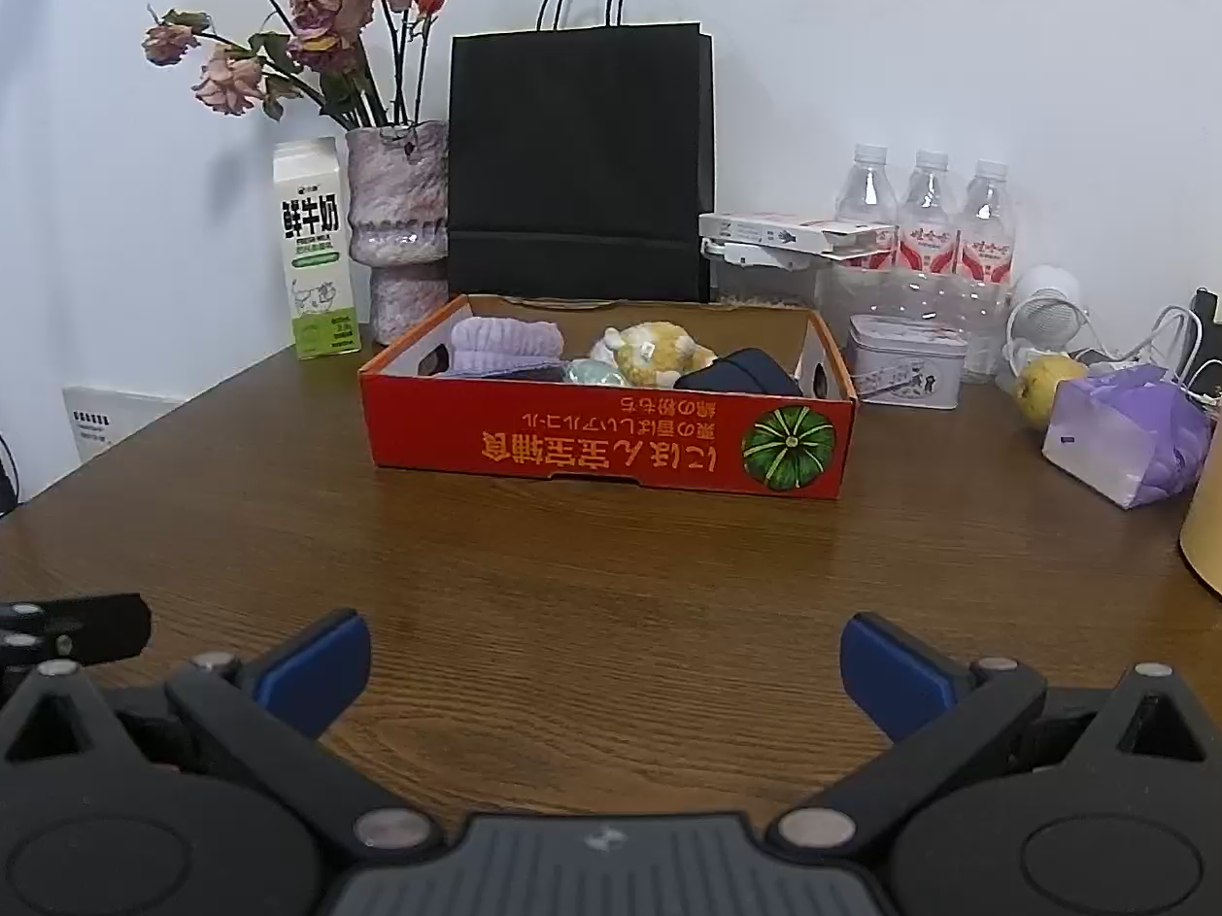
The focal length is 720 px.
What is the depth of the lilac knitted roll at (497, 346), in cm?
59.9
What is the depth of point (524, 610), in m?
0.356
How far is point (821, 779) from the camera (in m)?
0.254
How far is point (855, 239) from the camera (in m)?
0.580
